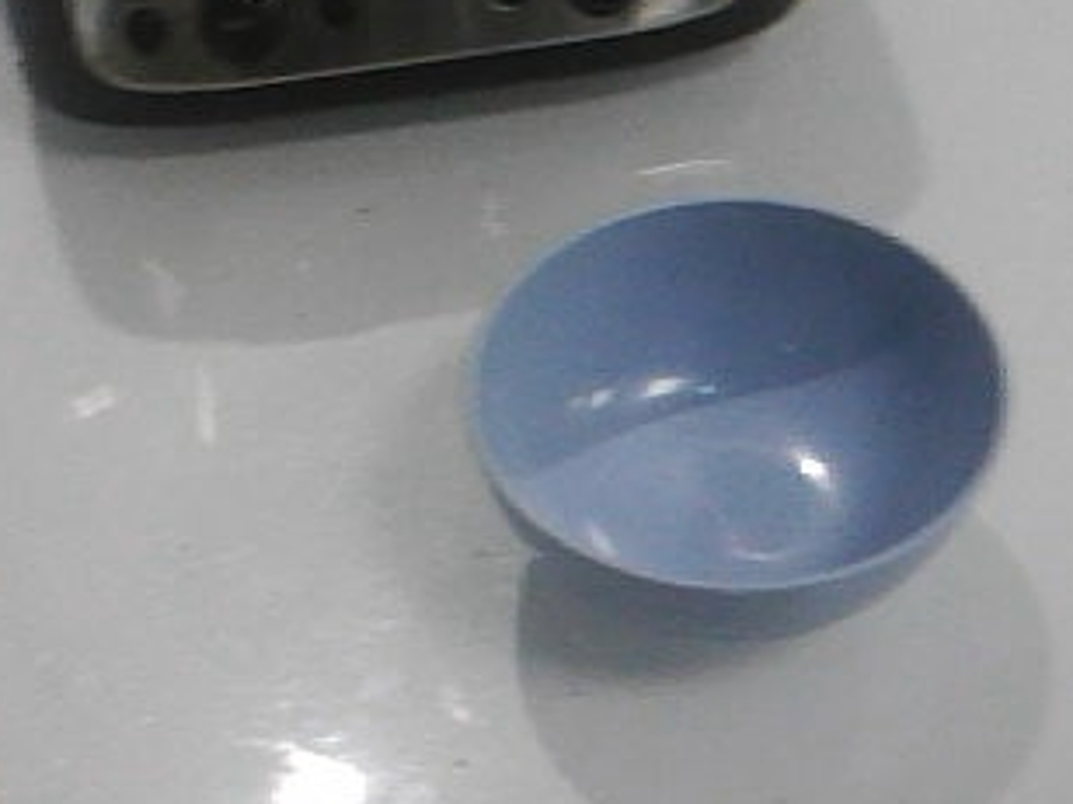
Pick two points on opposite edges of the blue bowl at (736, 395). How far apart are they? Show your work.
Real size ≈ 13.0 cm
Edge pixels: (478, 358), (993, 444)
Size in pixels = sqrt((993 - 478)^2 + (444 - 358)^2) = 522 px
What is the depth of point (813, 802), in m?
0.412
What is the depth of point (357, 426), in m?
0.497
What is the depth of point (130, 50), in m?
0.543
